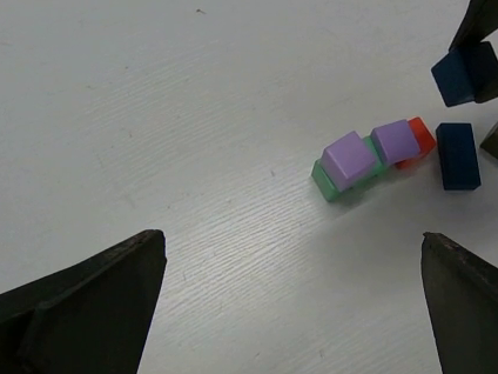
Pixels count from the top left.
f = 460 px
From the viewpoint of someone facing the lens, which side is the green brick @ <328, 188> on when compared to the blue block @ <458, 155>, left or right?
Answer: Right
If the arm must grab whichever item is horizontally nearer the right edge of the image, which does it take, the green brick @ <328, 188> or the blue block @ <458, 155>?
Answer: The blue block
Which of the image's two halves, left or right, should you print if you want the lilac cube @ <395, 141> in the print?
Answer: Right
